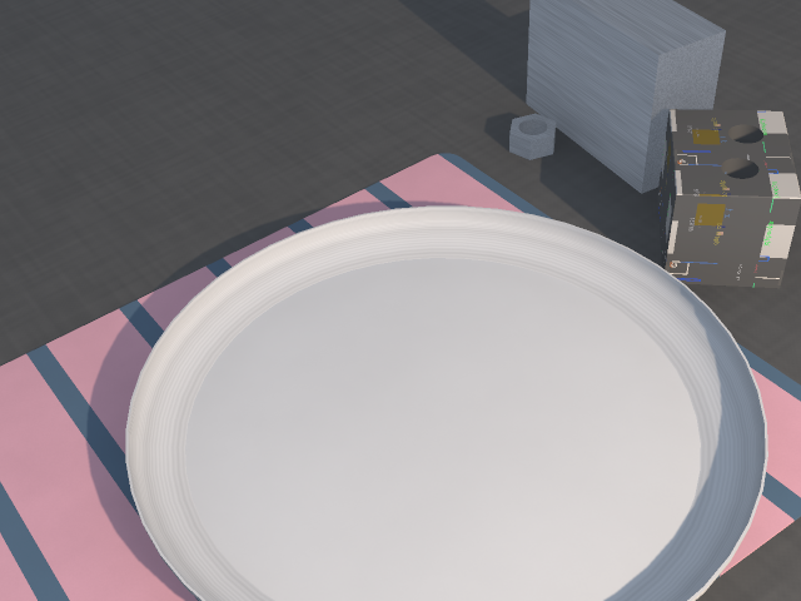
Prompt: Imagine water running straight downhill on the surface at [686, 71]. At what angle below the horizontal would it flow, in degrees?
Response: 90

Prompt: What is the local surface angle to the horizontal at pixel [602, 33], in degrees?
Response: 90

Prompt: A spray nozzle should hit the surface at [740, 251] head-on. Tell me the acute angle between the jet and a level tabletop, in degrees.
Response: 0

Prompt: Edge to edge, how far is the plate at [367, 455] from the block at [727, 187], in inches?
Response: 0.5

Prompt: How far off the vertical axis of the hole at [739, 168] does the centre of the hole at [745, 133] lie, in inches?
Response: 1.2

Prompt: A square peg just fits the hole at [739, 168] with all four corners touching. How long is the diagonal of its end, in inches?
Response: 0.7

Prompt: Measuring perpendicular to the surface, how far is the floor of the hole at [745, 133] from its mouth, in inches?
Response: 0.3

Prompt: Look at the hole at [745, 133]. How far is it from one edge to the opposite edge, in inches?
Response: 0.7

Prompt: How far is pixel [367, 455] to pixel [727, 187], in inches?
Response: 8.5

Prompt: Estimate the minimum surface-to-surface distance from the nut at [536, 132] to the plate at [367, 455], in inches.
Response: 3.1

